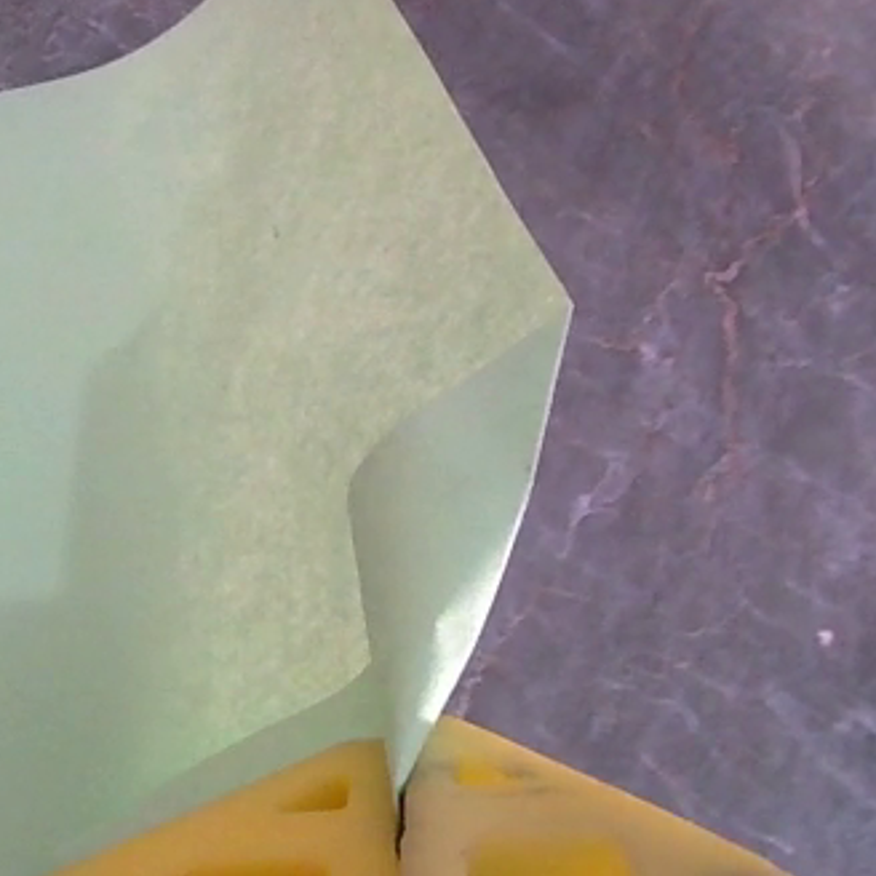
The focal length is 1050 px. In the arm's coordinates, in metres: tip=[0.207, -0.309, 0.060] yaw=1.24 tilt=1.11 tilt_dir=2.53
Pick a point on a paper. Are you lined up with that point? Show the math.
Paper: pixel (169, 343)
Where the gripper would land, going straight down: (227, 866)
Offset right in the picture ≈ -0.018 m
Offset up in the picture ≈ 0.071 m
Picture right, in the arm's axes = (cos(yaw), sin(yaw)) = (cos(1.24), sin(1.24)) = (0.325, 0.946)
Picture up, in the arm's axes = (-sin(yaw), cos(yaw)) = (-0.946, 0.325)
Move = offset right × picture right + offset up × picture up = -0.018 × (0.325, 0.946) + 0.071 × (-0.946, 0.325) = (-0.073, 0.006) m
Target = tip + move = (0.207, -0.309) + (-0.073, 0.006) = (0.134, -0.303) m
Distance to move = √((-0.073)² + 0.006²) = 0.073 m
Lined up (within 0.02 m)? 0.073 ≥ 0.02, so no
